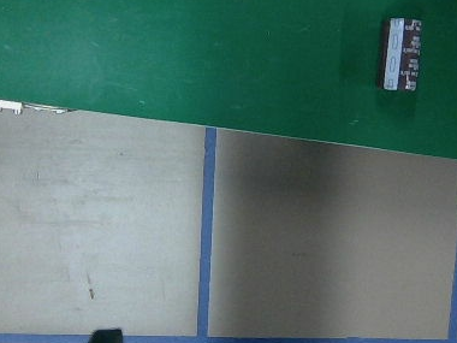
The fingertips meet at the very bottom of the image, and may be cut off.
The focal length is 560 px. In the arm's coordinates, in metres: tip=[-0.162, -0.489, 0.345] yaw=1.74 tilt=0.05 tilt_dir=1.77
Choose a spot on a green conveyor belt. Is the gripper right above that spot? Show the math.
Green conveyor belt: pixel (65, 5)
Where the gripper would land: (240, 162)
Gap right in the picture ≈ -0.133 m
Gap up in the picture ≈ 0.131 m
Picture right, in the arm's axes = (cos(yaw), sin(yaw)) = (cos(1.74), sin(1.74)) = (-0.168, 0.986)
Picture up, in the arm's axes = (-sin(yaw), cos(yaw)) = (-0.986, -0.168)
Move = gap right × picture right + gap up × picture up = -0.133 × (-0.168, 0.986) + 0.131 × (-0.986, -0.168) = (-0.107, -0.153) m
Goal = tip + move = (-0.162, -0.489) + (-0.107, -0.153) = (-0.269, -0.642) m
Distance to move = √((-0.107)² + (-0.153)²) = 0.187 m
Lined up (within 0.02 m)? 0.187 ≥ 0.02, so no
